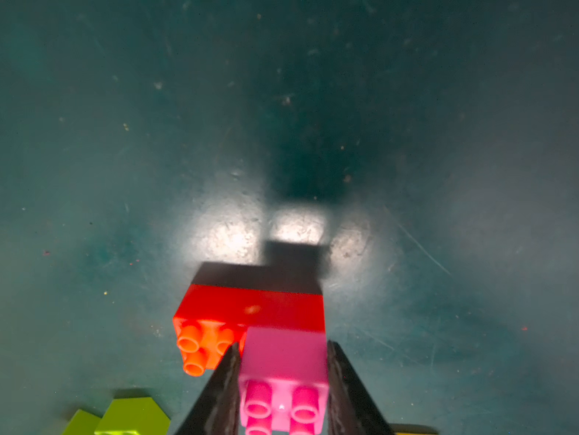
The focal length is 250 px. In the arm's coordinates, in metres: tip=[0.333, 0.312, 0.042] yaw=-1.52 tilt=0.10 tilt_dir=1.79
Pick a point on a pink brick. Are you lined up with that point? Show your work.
Pink brick: pixel (283, 369)
Spot straight below the gripper: (275, 360)
Offset right in the image ≈ 0.003 m
Offset up in the image ≈ 0.007 m (as if seen from straight overhead; perspective puts the point's pixel below the landing spot)
Image right, in the arm's axes = (cos(yaw), sin(yaw)) = (cos(-1.52), sin(-1.52)) = (0.051, -0.999)
Image up, in the arm's axes = (-sin(yaw), cos(yaw)) = (0.999, 0.051)
Move = offset right × image right + offset up × image up = 0.003 × (0.051, -0.999) + 0.007 × (0.999, 0.051) = (0.007, -0.003) m
New position = tip + move = (0.333, 0.312) + (0.007, -0.003) = (0.340, 0.309) m
Distance to move = √(0.007² + (-0.003)²) = 0.008 m
Lined up (within 0.02 m)? 0.008 < 0.02, so yes
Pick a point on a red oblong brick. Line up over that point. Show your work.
Red oblong brick: pixel (247, 306)
Spot straight below the gripper: (275, 360)
Offset right in the image ≈ -0.015 m
Offset up in the image ≈ 0.006 m
Image right, in the arm's axes = (cos(yaw), sin(yaw)) = (cos(-1.52), sin(-1.52)) = (0.051, -0.999)
Image up, in the arm's axes = (-sin(yaw), cos(yaw)) = (0.999, 0.051)
Move = offset right × image right + offset up × image up = -0.015 × (0.051, -0.999) + 0.006 × (0.999, 0.051) = (0.005, 0.015) m
New position = tip + move = (0.333, 0.312) + (0.005, 0.015) = (0.338, 0.327) m
Distance to move = √(0.005² + 0.015²) = 0.016 m
Already lined up (within 0.02 m)? 0.016 < 0.02, so yes
